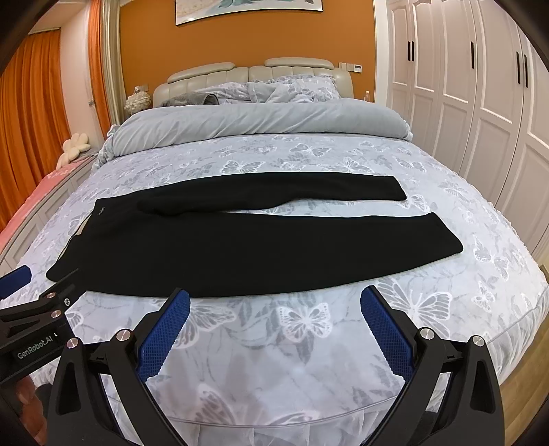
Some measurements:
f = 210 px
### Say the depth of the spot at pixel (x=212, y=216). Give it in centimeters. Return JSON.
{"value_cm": 41.8}

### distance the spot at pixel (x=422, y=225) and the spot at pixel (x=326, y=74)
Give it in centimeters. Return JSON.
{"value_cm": 178.1}

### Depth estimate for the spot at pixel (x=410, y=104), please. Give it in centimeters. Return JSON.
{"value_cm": 148.7}

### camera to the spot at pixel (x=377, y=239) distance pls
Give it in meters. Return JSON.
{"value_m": 0.354}

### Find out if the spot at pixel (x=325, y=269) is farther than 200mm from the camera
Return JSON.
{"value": true}

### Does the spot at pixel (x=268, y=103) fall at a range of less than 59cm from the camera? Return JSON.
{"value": false}

